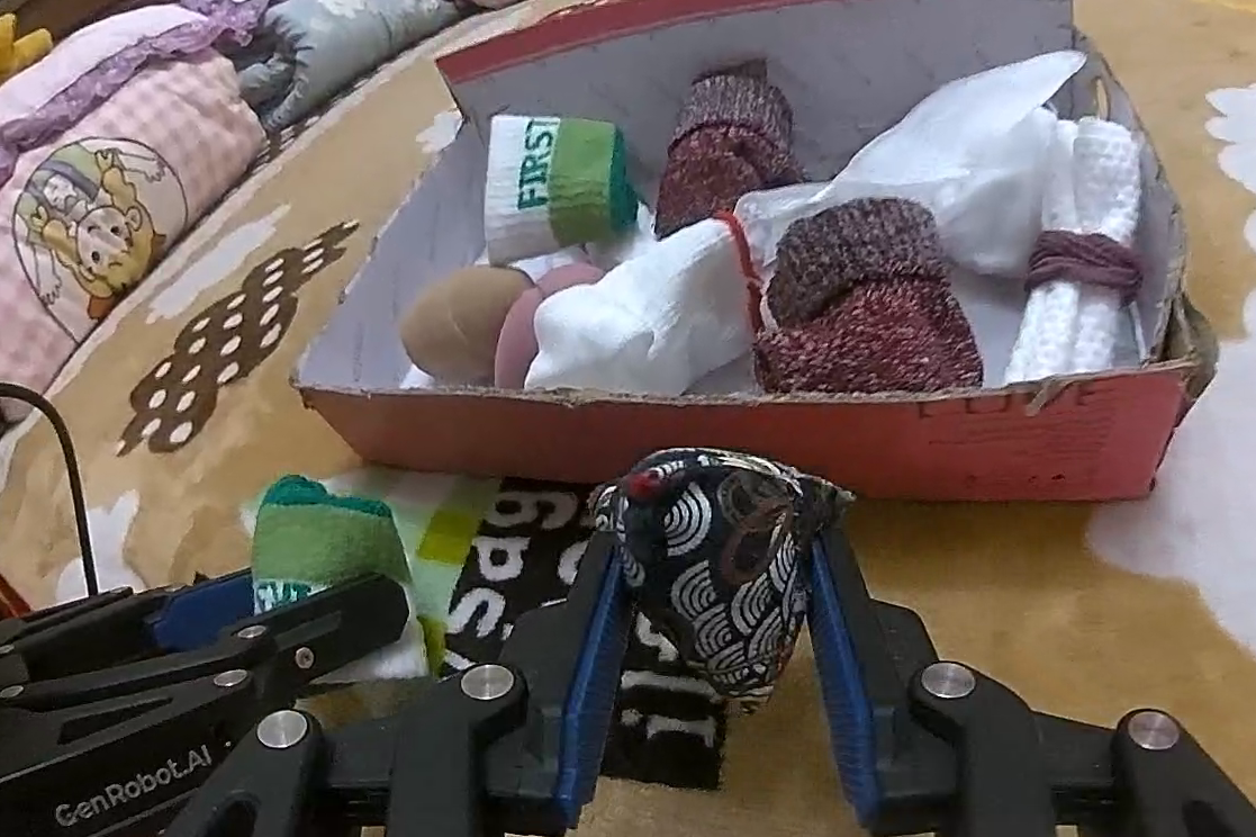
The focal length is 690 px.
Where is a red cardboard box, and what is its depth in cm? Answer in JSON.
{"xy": [863, 36], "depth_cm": 23.7}
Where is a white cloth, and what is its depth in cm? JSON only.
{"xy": [1093, 183], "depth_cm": 17.4}
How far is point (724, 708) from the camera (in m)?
0.151
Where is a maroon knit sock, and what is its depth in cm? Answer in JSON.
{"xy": [868, 315], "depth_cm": 16.2}
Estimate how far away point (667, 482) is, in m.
0.104
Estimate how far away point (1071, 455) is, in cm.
14.6
